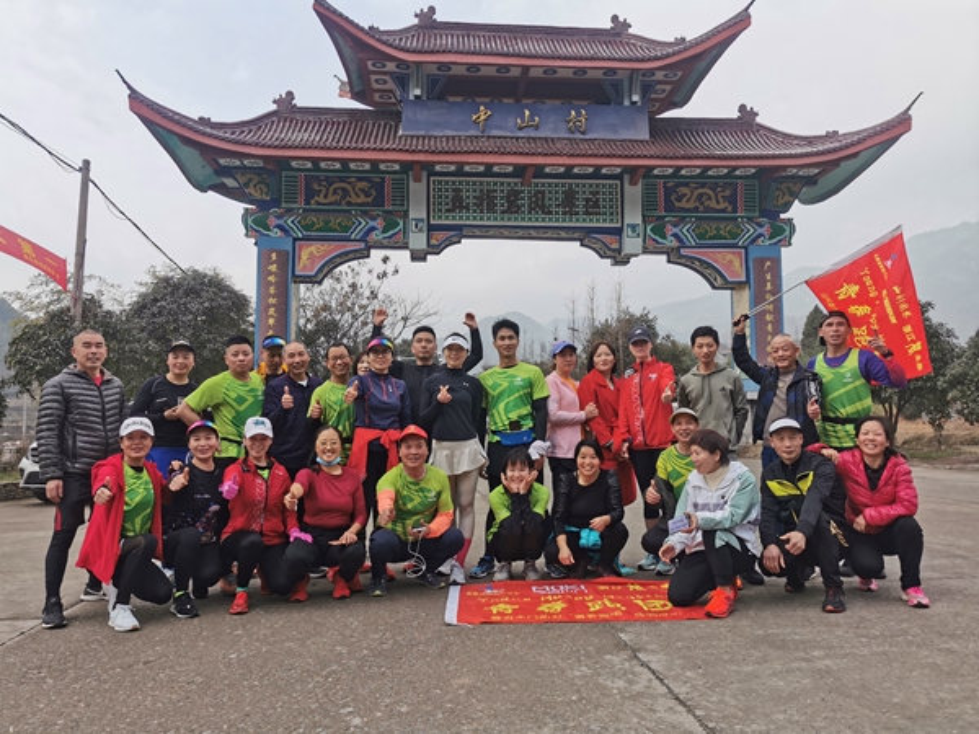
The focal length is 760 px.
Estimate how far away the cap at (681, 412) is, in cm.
496.0
